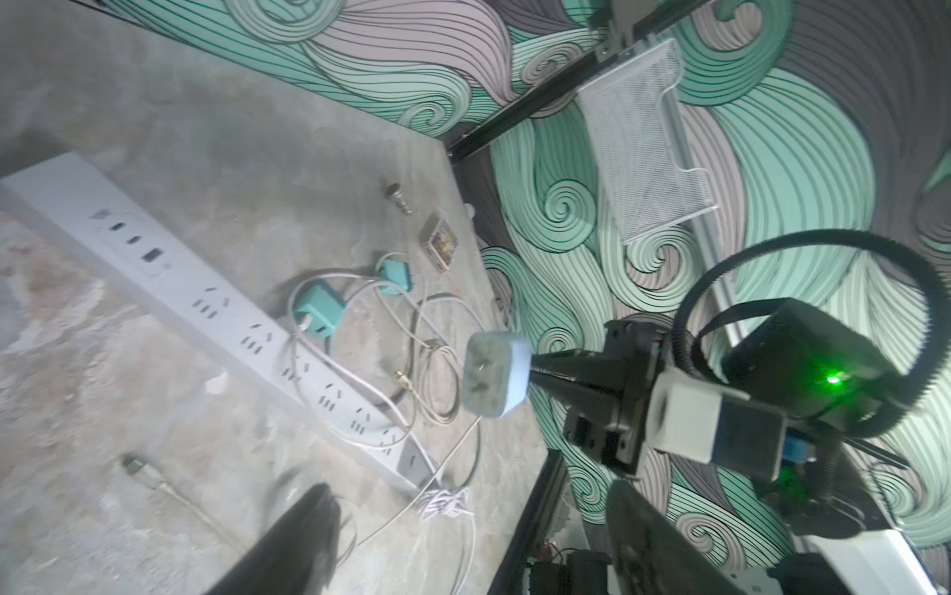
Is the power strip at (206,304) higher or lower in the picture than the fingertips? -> Higher
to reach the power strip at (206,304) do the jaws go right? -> Nope
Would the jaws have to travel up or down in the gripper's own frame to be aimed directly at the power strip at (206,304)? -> Down
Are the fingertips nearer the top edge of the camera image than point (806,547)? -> Yep
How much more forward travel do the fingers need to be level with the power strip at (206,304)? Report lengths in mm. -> 175 millimetres
